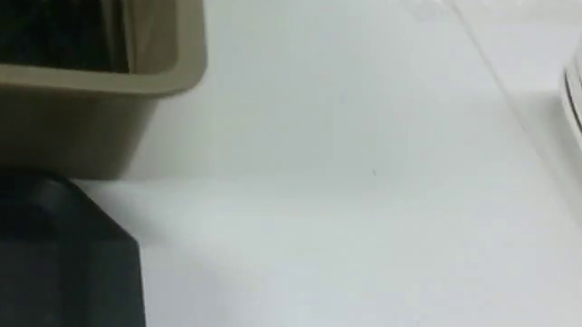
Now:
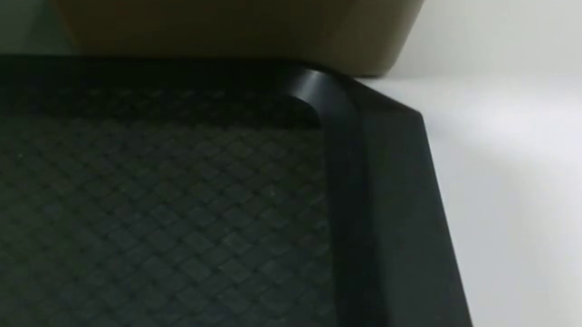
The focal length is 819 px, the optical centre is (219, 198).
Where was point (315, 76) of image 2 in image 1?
[53, 189]
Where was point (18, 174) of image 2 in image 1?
out of view
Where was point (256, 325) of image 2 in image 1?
out of view
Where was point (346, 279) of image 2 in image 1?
out of view
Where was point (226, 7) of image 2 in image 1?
out of view
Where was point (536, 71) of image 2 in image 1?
[249, 172]
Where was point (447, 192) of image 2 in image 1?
[164, 303]
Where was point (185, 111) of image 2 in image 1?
out of view
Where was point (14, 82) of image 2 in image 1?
out of view
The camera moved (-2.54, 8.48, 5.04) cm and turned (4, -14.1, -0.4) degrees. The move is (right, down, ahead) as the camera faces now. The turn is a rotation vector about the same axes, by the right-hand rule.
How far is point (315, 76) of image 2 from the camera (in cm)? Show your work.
In image 1: (53, 189)
Lens distortion: small
Without the rotation = (53, 189) rotated by (-4, 14.1, 0.4) degrees = (257, 246)
Parallax in y = 246 − 76 = 170 px
Pixels from centre = 246 − 198 = 48 px
Depth = (focal length × move down − pixels from centre × move ahead) ÷ parallax = (819 × 8.48 − 48 × 5.04) ÷ 170 = (6945.12 − 241.92) ÷ 170 = 6703.2 ÷ 170 = 39.4 cm
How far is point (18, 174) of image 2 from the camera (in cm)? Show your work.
In image 1: out of view, so can't triangulate
Depth by eye ≈ 36.4 cm
